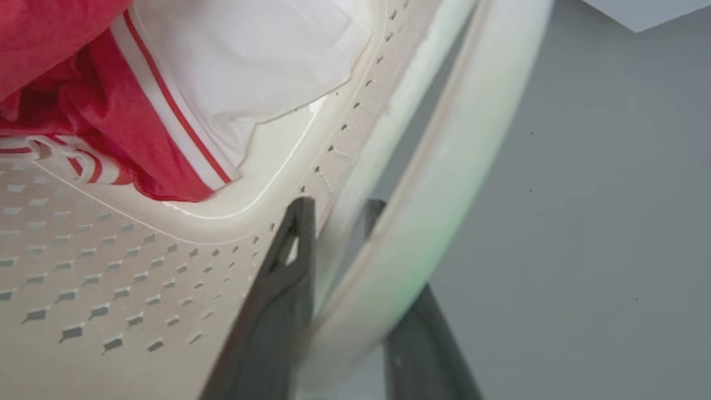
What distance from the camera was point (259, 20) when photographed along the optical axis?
24.3cm

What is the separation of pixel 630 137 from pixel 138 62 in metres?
0.464

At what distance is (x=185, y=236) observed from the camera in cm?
24.2

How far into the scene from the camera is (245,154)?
10.45 inches

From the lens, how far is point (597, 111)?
1.484ft

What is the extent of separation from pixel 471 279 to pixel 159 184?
1.023 feet

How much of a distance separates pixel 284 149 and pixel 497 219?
263 mm

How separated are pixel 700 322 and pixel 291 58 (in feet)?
1.650

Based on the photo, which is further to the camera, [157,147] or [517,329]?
[517,329]

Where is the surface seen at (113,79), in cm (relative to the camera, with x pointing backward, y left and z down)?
(-23.1, 13.6, -6.8)

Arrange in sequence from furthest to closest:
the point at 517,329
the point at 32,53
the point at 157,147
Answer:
the point at 517,329 → the point at 157,147 → the point at 32,53

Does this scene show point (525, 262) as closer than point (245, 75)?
No

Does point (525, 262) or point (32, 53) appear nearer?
point (32, 53)

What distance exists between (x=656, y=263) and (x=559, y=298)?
0.111 meters

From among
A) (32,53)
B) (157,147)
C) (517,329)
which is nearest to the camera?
(32,53)

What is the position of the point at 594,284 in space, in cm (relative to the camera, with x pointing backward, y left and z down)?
(-45.5, -24.4, 8.6)

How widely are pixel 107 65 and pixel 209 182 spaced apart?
0.086 meters

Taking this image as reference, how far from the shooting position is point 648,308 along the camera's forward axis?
46.1 centimetres

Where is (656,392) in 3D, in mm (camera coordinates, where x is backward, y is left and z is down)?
(-463, -313, 201)

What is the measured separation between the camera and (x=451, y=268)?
43.7cm

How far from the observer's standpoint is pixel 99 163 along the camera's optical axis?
23.7cm

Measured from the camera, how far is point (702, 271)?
0.466m

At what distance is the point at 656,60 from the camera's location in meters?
0.456
